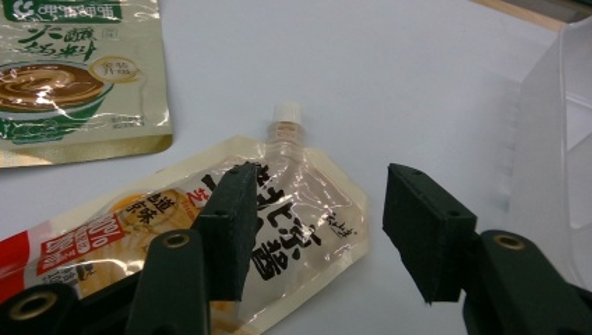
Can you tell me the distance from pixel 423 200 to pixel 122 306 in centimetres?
7.3

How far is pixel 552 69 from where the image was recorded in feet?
0.66

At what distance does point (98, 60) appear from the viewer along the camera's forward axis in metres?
0.19

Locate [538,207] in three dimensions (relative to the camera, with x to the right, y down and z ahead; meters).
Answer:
(0.118, 0.020, 0.146)

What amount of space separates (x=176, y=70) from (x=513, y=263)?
0.21 metres

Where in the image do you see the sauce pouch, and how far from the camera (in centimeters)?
(69, 77), 17.1 centimeters

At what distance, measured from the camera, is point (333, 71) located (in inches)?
9.12

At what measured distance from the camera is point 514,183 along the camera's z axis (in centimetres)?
18.4

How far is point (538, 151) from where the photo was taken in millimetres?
171

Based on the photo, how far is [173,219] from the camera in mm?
134

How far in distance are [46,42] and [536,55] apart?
1.323ft

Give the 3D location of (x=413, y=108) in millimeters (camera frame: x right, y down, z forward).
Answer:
(86, -43, 219)

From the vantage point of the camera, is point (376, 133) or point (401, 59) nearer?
point (376, 133)

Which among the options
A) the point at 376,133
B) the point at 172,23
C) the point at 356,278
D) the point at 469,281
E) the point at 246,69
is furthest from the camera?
the point at 172,23

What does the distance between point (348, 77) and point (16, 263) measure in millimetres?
217

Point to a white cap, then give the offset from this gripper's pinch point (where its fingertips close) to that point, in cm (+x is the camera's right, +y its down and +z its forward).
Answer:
[288, 109], offset (-1.4, -4.5, 8.9)

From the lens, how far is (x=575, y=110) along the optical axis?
0.24 m

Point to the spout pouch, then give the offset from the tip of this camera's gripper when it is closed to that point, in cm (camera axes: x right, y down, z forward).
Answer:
[105,231], offset (-8.9, 2.1, 1.5)

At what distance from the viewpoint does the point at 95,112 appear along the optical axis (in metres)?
0.16

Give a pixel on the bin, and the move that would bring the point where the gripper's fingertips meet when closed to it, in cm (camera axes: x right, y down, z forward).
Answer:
(552,140), offset (12.9, -2.1, 4.9)

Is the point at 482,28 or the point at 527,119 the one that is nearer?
the point at 527,119
